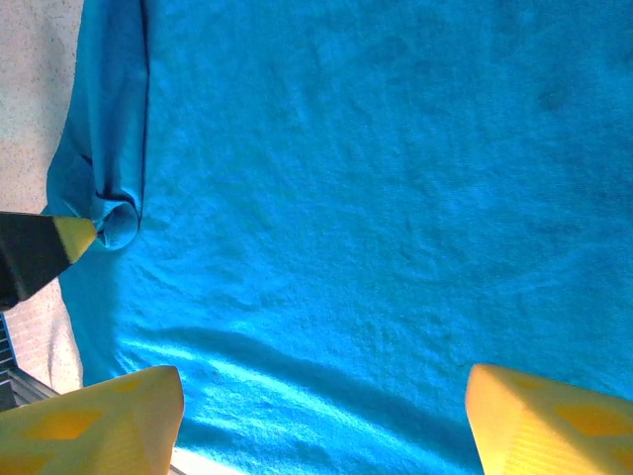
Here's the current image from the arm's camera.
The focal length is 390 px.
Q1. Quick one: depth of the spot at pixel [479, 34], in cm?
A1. 14.3 cm

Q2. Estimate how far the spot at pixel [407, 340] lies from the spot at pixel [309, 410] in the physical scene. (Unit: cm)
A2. 9.2 cm

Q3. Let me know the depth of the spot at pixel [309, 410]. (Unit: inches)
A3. 9.5 in

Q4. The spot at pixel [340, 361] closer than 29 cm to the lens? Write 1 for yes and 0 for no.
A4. 1

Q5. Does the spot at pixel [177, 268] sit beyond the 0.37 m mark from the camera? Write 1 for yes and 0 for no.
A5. 0

